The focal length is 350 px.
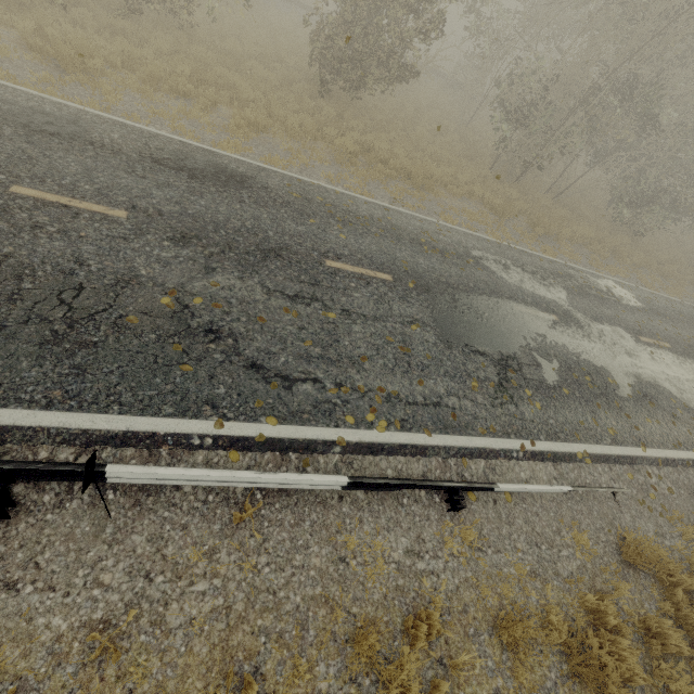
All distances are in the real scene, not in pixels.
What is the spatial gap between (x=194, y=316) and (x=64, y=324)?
4.87ft

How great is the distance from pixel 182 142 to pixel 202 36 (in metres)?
9.29

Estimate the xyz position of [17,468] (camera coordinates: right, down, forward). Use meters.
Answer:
(-2.89, 1.07, 3.04)

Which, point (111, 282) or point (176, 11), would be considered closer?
point (111, 282)

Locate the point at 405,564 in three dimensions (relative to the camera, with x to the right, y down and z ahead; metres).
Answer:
(0.70, 2.63, 4.19)

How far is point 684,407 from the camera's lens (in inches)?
349

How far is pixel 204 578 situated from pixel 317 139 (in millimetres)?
12294

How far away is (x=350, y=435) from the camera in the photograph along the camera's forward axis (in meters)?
4.84

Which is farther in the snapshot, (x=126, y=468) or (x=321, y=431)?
(x=321, y=431)

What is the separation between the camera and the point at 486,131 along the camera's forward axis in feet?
73.3

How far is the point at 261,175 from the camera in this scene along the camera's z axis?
840cm

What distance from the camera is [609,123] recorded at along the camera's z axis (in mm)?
14203

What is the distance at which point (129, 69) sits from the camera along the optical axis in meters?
9.98

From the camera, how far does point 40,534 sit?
10.4ft

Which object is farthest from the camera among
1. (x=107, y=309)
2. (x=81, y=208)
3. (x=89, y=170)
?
(x=89, y=170)

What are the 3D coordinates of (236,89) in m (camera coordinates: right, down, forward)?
(-3.72, -8.70, 11.73)

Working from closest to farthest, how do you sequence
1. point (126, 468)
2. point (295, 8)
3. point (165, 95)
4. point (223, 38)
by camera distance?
point (126, 468) < point (165, 95) < point (223, 38) < point (295, 8)

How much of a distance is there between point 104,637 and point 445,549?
144 inches

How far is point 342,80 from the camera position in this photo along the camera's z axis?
13.7 m

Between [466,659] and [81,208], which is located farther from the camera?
[81,208]

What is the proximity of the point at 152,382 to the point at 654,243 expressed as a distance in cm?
2688

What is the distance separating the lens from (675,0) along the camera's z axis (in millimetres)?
10664

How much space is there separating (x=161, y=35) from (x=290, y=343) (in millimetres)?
13194
